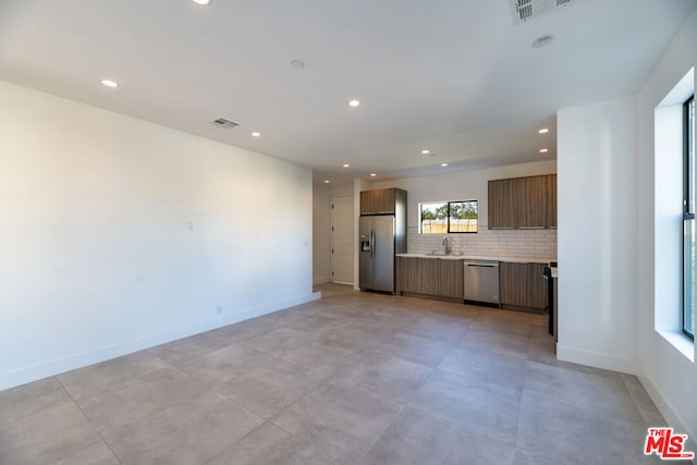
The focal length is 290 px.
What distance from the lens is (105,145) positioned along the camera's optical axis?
10.6 ft

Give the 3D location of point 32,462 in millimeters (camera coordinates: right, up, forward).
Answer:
(-1958, -1422, 1767)

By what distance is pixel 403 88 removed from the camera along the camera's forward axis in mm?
2723

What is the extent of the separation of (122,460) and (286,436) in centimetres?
100

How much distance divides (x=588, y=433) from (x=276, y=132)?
430 centimetres

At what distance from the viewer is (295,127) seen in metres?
3.72

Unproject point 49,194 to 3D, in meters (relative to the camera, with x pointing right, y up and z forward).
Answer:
(-2.99, 0.38, 2.86)

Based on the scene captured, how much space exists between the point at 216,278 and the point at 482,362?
3750mm

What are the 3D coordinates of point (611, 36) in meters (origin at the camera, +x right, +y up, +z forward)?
(1.83, 1.36, 1.99)

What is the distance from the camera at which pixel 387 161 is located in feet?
18.1

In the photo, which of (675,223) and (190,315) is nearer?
(675,223)

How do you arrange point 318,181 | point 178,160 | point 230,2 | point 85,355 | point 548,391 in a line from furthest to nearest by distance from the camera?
point 318,181
point 178,160
point 85,355
point 548,391
point 230,2

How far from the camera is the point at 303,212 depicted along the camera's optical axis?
5.88m

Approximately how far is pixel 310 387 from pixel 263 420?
554 mm

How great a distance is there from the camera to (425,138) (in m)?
4.16

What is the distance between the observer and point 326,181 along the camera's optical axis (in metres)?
7.58

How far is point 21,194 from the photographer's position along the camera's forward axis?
2.70 m

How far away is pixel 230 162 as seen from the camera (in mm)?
4523

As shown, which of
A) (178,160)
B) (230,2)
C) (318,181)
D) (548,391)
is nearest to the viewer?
(230,2)

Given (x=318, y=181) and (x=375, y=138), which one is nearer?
(x=375, y=138)

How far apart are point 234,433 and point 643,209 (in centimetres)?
399

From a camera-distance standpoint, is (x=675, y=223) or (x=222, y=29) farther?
(x=675, y=223)

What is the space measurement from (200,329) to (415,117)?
407cm
